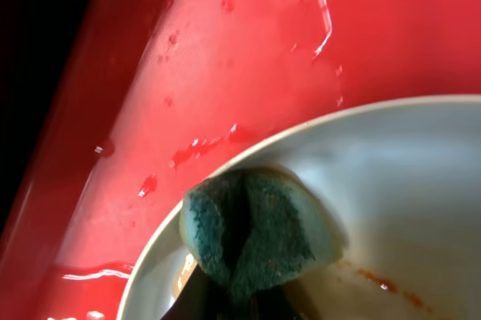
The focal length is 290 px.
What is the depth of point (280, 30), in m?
0.089
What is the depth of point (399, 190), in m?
0.086
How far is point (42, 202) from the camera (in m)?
0.113
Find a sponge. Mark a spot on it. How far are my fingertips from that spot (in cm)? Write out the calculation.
Where the fingertips would meet: at (232, 262), depth: about 9.5 cm
Sponge: at (257, 228), depth: about 7.6 cm
Forward = object depth - fingertip depth = 7.6 - 9.5 = -1.9 cm
Right of the fingertips: about 0.7 cm
Down from the fingertips: about -1.6 cm
Total distance = sqrt(forward^2 + right^2 + down^2) = sqrt((-1.9)^2 + 0.7^2 + (-1.6)^2) = 2.6 cm
